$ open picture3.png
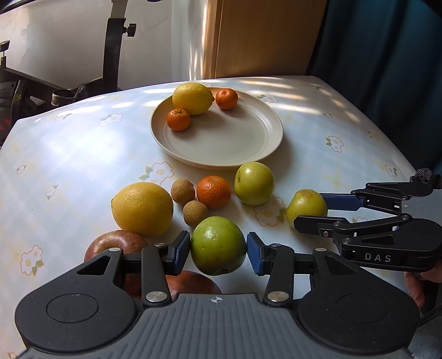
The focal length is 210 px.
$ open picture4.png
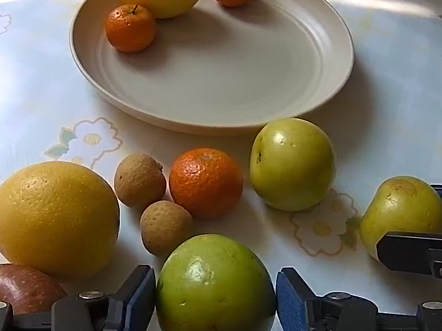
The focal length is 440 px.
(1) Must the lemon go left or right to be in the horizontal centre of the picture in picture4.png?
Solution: right
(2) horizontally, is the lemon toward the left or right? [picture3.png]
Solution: left
